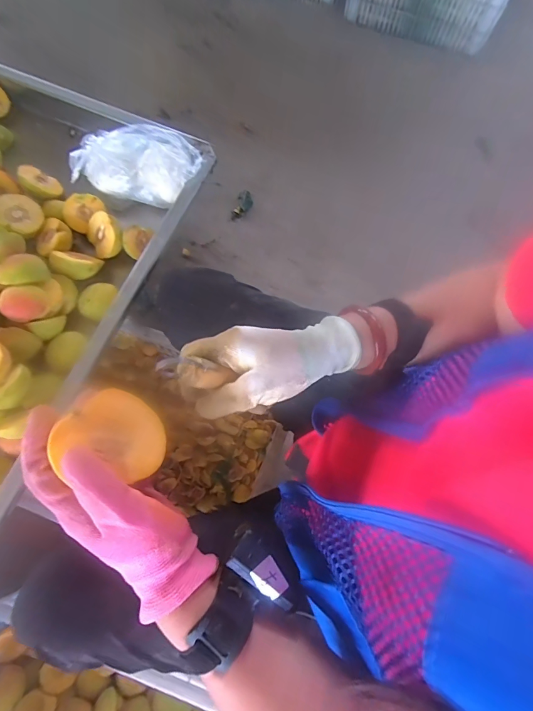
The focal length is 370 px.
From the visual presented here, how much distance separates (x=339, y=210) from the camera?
3.510 ft

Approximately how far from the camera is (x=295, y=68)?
1408 millimetres

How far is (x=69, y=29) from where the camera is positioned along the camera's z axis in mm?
1172

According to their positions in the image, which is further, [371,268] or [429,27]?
[429,27]

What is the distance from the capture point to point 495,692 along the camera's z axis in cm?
15.3

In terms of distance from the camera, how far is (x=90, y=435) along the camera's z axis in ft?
0.867

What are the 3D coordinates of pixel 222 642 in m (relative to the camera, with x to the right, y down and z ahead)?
(-0.031, 0.199, 0.257)

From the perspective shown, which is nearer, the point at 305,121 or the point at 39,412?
the point at 39,412

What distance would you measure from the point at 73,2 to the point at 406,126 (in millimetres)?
1238

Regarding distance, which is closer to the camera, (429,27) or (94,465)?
(94,465)

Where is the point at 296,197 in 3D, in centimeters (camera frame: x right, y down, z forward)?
(8.8, -45.6, 106.8)

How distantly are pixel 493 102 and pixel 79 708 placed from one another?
6.985 feet

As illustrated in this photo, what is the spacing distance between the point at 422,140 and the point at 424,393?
1643 mm

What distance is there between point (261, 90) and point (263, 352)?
1511 mm

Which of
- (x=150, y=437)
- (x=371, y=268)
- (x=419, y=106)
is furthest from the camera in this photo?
(x=419, y=106)

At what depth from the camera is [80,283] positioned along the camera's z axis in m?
0.546

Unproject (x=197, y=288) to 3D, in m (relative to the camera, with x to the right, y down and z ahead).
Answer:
(-0.090, -0.087, 0.483)

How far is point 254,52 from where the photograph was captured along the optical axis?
4.499ft

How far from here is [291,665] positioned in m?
0.279

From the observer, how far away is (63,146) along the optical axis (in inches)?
26.36

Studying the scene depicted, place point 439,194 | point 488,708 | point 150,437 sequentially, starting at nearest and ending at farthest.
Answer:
point 488,708
point 150,437
point 439,194

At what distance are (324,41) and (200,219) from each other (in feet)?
2.998

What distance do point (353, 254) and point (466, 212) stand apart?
1036 millimetres
